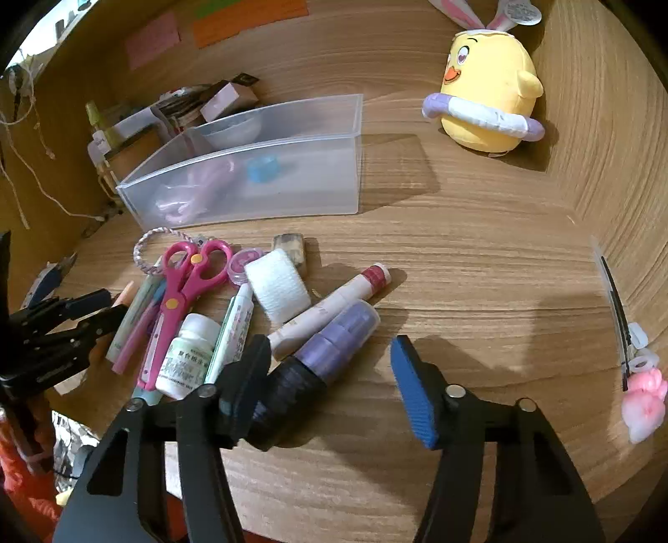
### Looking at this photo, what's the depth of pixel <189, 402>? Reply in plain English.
Looking through the camera, pixel <189, 402> is about 7 centimetres away.

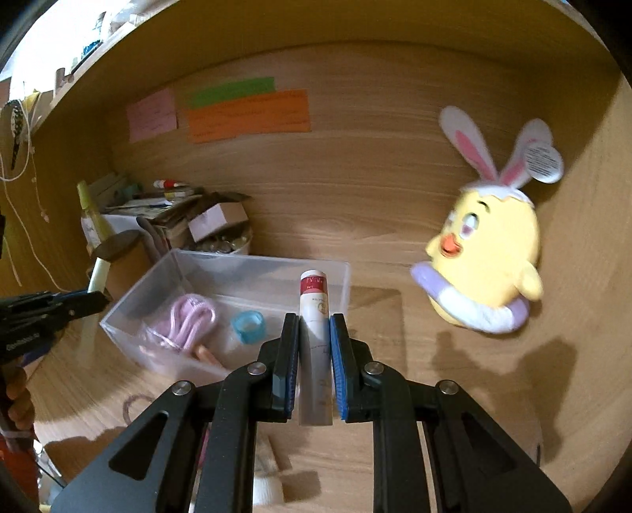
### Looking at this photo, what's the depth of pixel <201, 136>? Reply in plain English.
Looking through the camera, pixel <201, 136> is about 34 centimetres away.

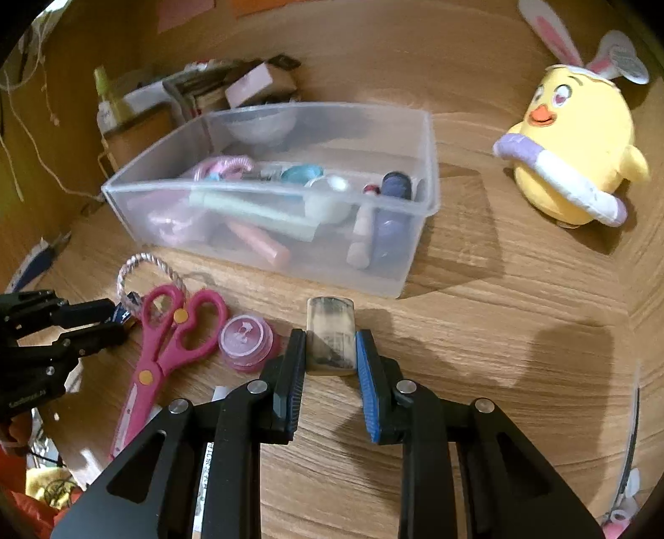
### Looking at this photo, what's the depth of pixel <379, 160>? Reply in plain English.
Looking through the camera, pixel <379, 160> is about 24 centimetres away.

